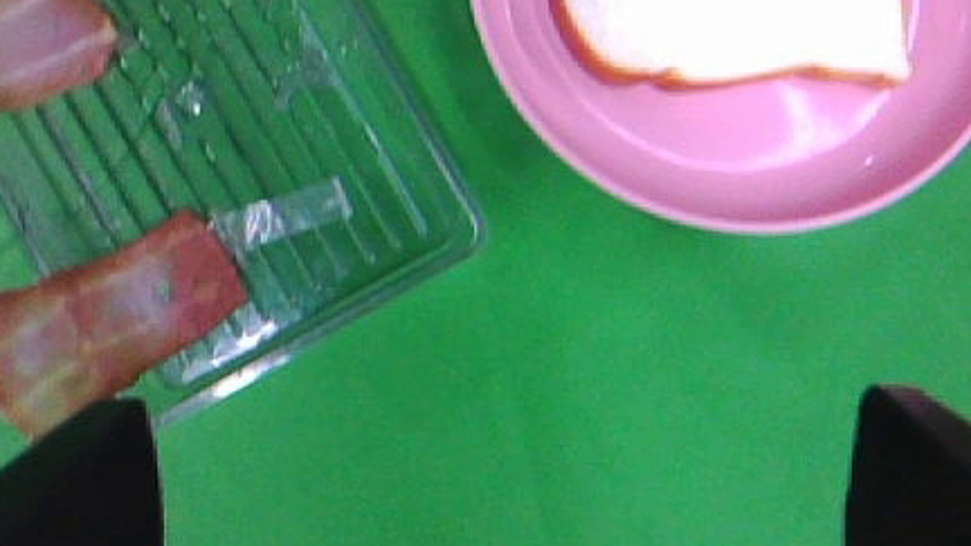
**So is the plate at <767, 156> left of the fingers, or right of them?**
That's right.

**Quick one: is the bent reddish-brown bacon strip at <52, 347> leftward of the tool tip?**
yes

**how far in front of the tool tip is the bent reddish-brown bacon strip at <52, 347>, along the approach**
The bent reddish-brown bacon strip at <52, 347> is 7.5 in ahead.

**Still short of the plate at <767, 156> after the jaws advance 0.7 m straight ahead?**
no

